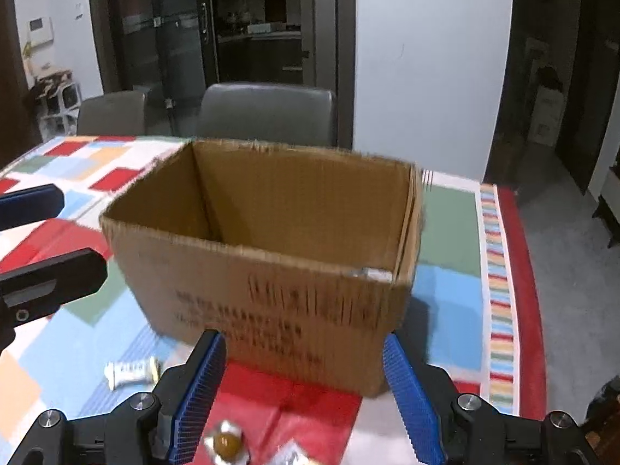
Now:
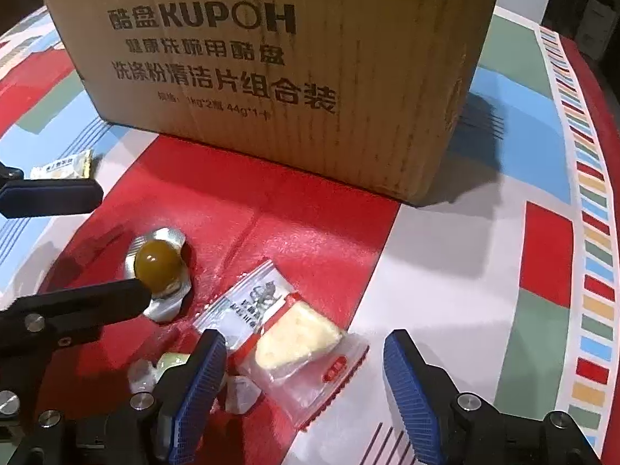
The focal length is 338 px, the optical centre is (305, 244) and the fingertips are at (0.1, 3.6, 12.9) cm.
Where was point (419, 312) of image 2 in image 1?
[377, 460]
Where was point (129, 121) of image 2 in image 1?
[178, 337]
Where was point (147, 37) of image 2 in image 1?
[205, 312]
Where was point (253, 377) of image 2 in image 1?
out of view
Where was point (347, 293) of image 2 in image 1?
[335, 452]
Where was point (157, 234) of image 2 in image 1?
[223, 426]
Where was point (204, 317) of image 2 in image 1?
out of view
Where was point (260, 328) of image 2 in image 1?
out of view
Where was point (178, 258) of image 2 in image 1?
[240, 441]
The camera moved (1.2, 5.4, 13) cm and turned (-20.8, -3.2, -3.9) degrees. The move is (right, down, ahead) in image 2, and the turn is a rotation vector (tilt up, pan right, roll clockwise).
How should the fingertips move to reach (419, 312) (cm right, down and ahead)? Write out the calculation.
In image 1: (377, 460)
Lens distortion: too large to triangulate
Depth by eye ≈ 13.7 cm
Right of the camera ≈ 4.9 cm
Down from the camera ≈ 2.9 cm
From the fingertips = (right, down, depth) - fingertips = (4.9, 2.9, 13.7) - (0.1, 3.6, 12.9) = (4.8, -0.7, 0.8) cm
Would the fingertips close on that exact spot? maybe
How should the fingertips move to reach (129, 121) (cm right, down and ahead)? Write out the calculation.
In image 1: (178, 337)
Lens distortion: too large to triangulate
Depth by eye ≈ 19.7 cm
Right of the camera ≈ -12.0 cm
Down from the camera ≈ -8.5 cm
From the fingertips = (right, down, depth) - fingertips = (-12.0, -8.5, 19.7) - (0.1, 3.6, 12.9) = (-12.1, -12.1, 6.8) cm
Would the fingertips close on that exact spot? no
